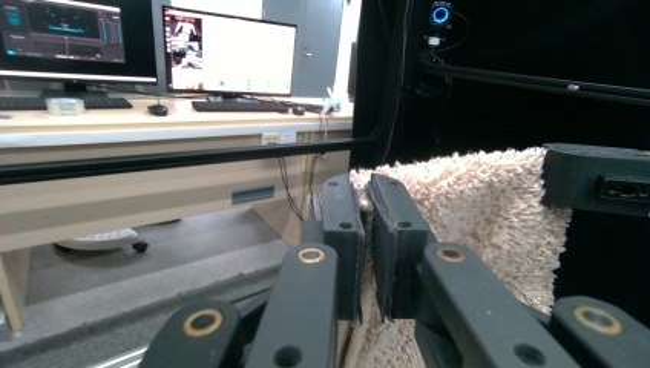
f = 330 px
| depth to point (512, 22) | 42 in |
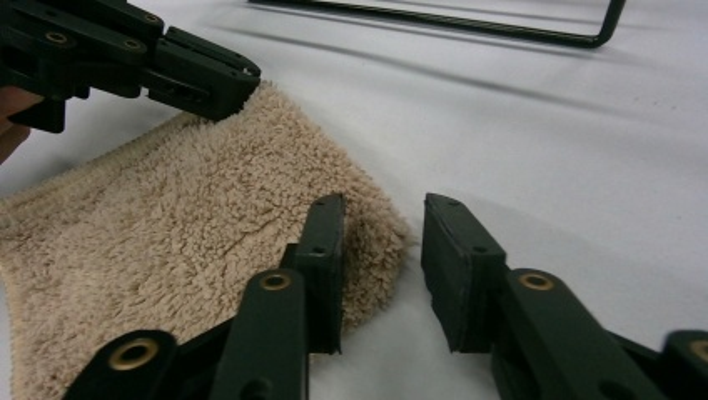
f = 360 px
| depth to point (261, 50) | 8 in |
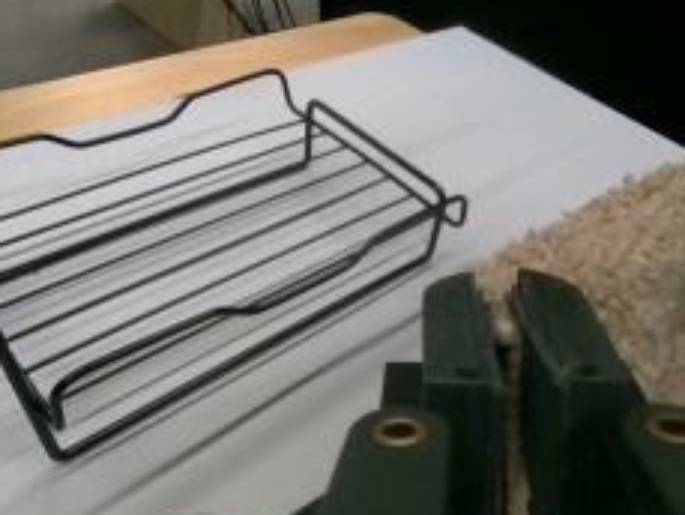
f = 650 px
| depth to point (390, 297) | 13 in |
